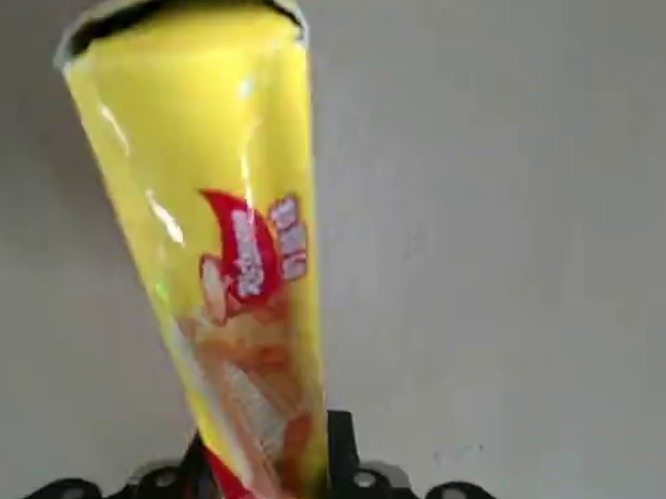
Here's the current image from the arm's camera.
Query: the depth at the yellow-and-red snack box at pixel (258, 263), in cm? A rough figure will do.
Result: 8 centimeters
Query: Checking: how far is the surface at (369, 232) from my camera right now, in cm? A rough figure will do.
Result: 20 centimeters
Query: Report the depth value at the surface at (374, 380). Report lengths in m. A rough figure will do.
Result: 0.25 meters
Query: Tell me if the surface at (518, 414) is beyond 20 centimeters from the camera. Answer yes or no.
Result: yes
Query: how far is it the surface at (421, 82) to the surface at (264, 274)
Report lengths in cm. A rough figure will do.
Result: 12 centimeters
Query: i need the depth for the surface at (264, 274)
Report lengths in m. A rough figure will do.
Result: 0.08 meters
